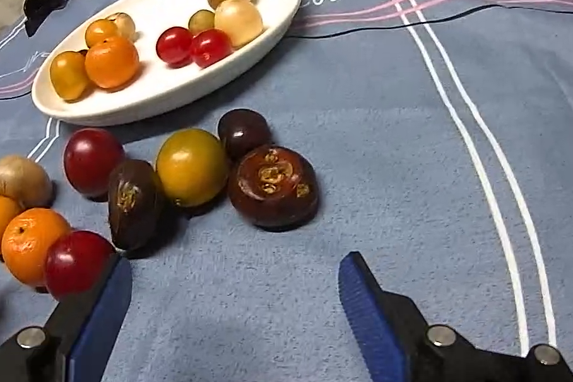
Which direction in the image, down or up, should the white plate near <166, 3> be moved toward the yellow fruit near <191, 163>?
Answer:
down
Can you tell me if the brown fruit near <272, 185> is right or left of the white plate near <166, 3> in this shot?
Answer:
right
So to get the white plate near <166, 3> to the yellow fruit near <191, 163>, are we moving it closer to the camera or farther from the camera?
Answer:
closer
To end up at the red fruit near <93, 151>, should the brown fruit near <272, 185> be nudged left or right?
Answer:
left
What is the depth of the white plate near <166, 3> relative to the red fruit near <93, 151>, as seen from the camera: farther or closer?
Answer:
farther
